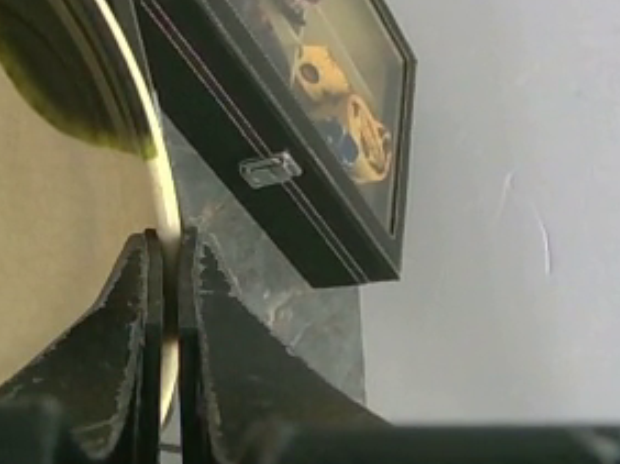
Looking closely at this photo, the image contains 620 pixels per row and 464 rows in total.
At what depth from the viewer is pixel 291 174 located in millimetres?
612

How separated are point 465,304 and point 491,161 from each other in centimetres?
13.9

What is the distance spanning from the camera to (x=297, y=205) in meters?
0.651

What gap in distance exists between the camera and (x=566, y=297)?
82.0cm

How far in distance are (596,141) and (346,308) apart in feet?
0.901

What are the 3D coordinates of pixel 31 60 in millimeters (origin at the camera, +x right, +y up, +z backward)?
(-55, 34, -162)

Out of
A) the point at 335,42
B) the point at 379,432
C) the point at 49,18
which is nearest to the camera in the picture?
the point at 379,432

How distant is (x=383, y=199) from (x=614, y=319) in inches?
9.35

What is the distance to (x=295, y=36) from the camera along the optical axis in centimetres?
63.7

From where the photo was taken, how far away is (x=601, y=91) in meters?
0.828

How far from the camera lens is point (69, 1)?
14.4 cm

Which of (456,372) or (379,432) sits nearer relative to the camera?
(379,432)

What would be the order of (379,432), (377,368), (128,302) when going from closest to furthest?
(379,432) → (128,302) → (377,368)

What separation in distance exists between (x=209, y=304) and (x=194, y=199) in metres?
0.502

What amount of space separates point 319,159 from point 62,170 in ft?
1.485

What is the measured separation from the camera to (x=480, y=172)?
0.866 meters

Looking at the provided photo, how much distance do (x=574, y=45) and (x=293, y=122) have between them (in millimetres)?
380

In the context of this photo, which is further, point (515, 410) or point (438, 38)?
point (438, 38)

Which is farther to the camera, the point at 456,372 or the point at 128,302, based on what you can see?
the point at 456,372

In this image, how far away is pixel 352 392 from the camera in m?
0.809

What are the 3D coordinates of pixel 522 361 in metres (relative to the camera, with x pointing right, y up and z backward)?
(0.188, -0.115, -0.829)

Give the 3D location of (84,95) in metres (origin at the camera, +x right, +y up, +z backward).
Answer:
(-0.042, 0.025, -0.156)

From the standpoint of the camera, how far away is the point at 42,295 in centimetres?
17.8
